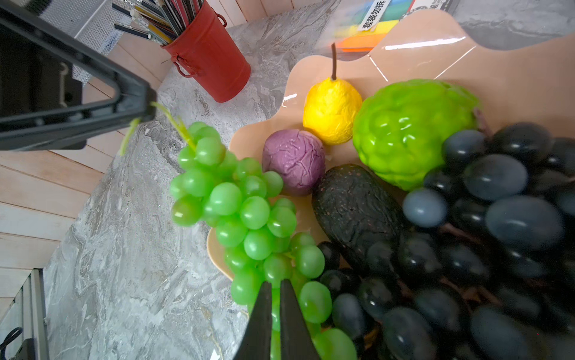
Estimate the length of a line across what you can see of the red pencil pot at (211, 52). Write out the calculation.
Real size ≈ 8.8 cm
Opposite edges: (190, 77), (231, 37)
Apparent size = √((231 - 190)² + (77 - 37)²) = 57 px
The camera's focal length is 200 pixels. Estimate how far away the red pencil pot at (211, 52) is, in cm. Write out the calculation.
Depth = focal length · real size / apparent size = 200 · 8.8 / 57 = 30.9 cm
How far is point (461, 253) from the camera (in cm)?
8.7
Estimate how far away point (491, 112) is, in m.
0.13
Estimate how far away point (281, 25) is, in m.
0.38
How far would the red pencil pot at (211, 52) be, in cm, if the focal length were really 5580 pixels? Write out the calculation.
Depth = focal length · real size / apparent size = 5580 · 8.8 / 57 = 861.5 cm
